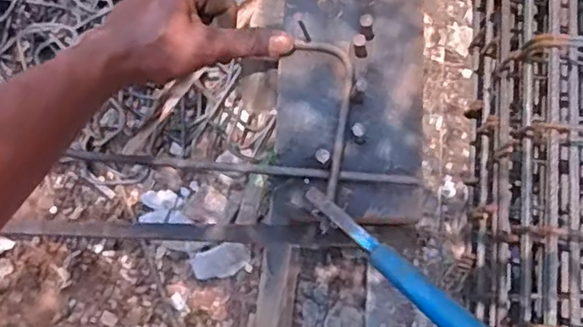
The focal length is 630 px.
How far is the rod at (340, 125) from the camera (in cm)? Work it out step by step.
Opposite edges: (297, 39), (332, 200)
Actual size ≈ 13.1 cm
Size in pixels = √((332 − 297)² + (200 − 39)²) = 165 px
Depth = focal length × actual size ÷ size in pixels = 630 × 13.1 ÷ 165 = 50.0 cm
